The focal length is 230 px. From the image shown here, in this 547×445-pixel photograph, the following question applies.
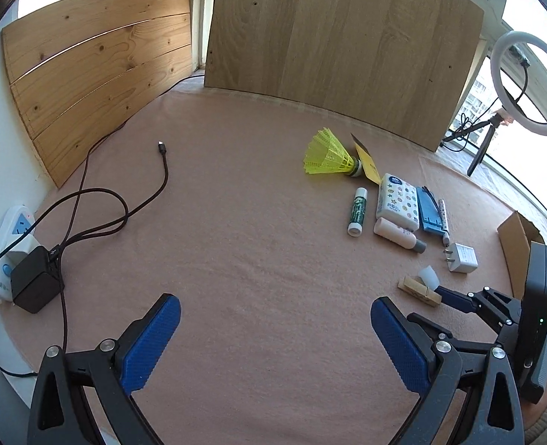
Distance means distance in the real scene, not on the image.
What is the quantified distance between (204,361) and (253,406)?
0.05 m

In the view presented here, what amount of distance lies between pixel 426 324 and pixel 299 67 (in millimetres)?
466

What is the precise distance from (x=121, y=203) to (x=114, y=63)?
10.08 inches

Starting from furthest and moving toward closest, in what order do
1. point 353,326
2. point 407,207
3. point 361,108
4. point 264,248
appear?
point 361,108, point 407,207, point 264,248, point 353,326

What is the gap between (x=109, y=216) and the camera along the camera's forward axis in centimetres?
21.7

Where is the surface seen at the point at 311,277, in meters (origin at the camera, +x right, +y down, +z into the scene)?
(0.036, 0.052, 0.211)

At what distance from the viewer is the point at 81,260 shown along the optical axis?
0.18m

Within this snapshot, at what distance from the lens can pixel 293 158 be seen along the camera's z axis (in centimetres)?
31.1

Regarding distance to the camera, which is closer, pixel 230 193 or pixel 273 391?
pixel 273 391

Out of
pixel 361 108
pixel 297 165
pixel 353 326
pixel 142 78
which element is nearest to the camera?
pixel 353 326

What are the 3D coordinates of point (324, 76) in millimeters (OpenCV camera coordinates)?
(101, -290, 383)

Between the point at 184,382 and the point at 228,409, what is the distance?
4.2cm

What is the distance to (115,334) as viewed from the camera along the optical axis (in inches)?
5.92

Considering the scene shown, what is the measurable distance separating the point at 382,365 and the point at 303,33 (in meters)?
0.52

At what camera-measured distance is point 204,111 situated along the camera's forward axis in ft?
1.20

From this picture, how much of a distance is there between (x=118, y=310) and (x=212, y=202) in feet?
0.50

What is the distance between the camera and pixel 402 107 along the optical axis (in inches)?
14.99

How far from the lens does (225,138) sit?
0.32 meters

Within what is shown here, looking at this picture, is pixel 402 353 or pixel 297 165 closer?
pixel 402 353

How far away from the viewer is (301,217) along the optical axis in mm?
252

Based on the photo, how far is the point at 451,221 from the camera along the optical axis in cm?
29.1

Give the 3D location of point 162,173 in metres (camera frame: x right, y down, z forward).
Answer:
(-0.142, -0.063, 0.265)

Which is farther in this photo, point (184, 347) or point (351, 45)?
point (351, 45)
